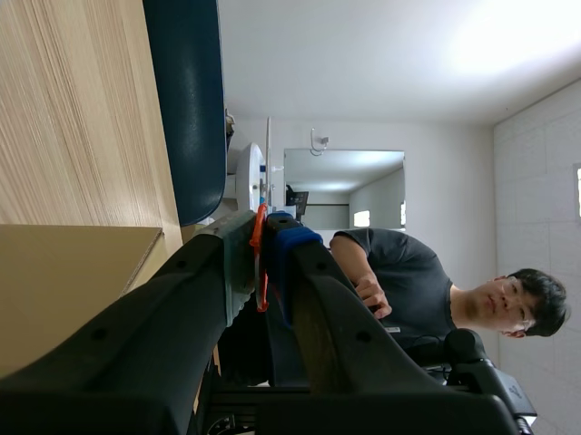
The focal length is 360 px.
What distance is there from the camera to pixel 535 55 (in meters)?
1.77

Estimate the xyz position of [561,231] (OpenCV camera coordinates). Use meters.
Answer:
(1.593, 0.096, 2.103)

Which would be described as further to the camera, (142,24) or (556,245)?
(556,245)

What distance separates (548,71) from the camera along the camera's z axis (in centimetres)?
191.1

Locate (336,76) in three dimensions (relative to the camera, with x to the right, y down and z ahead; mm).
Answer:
(240, -827, 2102)

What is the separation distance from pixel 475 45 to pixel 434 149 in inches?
45.43

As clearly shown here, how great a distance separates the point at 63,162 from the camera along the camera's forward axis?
0.28m

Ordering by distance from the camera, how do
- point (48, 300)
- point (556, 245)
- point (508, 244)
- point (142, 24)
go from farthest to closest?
point (508, 244), point (556, 245), point (142, 24), point (48, 300)

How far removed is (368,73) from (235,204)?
129.1 cm

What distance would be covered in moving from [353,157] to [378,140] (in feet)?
0.75

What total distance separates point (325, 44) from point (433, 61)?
1.965 ft

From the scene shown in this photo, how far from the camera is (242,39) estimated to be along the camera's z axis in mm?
1745

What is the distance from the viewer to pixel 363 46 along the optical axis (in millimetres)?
1777

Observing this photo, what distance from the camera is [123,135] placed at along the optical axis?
1.253ft

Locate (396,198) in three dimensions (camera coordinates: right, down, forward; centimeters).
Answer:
(81.3, -13.6, 288.2)

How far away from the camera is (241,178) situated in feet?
7.87

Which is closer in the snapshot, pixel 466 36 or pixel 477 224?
pixel 466 36

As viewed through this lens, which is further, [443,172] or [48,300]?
[443,172]

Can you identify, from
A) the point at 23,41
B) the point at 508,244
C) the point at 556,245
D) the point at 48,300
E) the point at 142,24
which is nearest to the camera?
the point at 48,300

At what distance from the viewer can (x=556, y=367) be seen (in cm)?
212.3

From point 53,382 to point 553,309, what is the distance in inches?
47.91

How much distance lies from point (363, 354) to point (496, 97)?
269.8 centimetres

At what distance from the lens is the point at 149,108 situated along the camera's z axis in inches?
17.80
